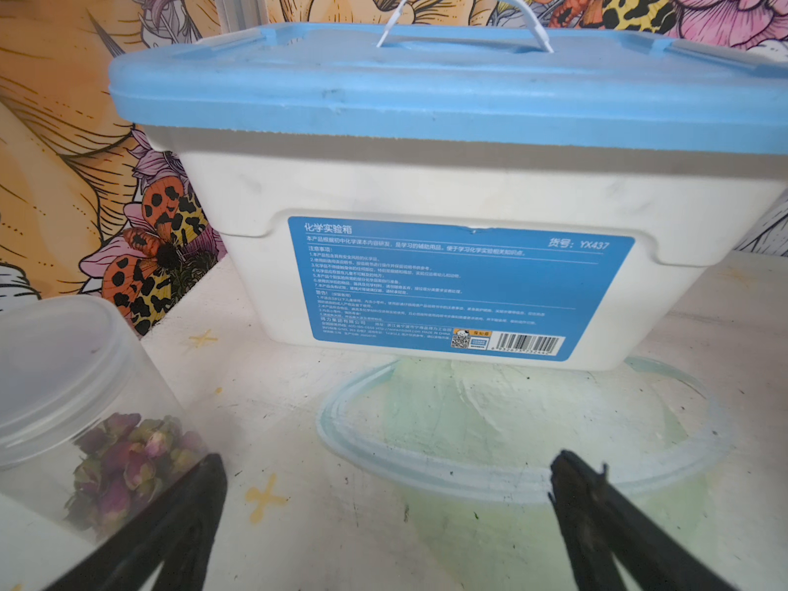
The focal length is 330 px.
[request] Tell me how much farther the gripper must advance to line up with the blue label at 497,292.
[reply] 10.7 cm.
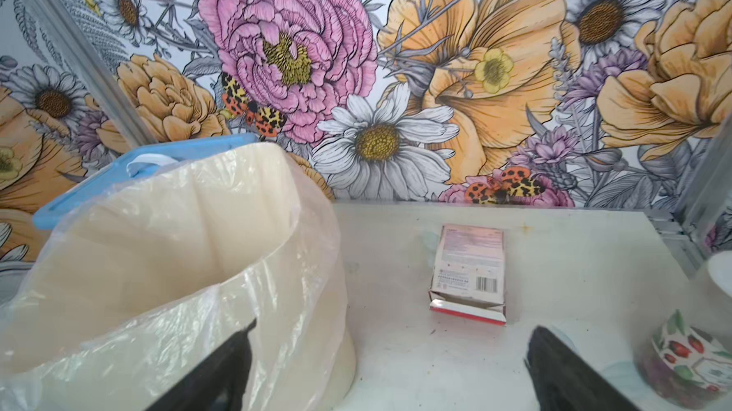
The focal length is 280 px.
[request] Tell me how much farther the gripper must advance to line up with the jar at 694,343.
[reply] 10.4 cm.
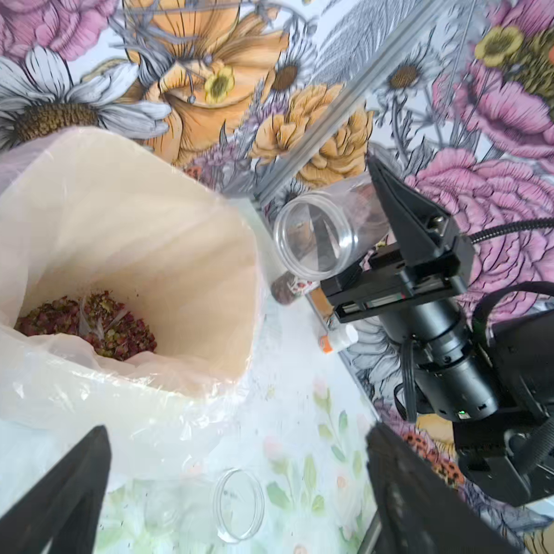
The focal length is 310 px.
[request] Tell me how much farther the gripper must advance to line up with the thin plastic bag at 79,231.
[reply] 26.0 cm.
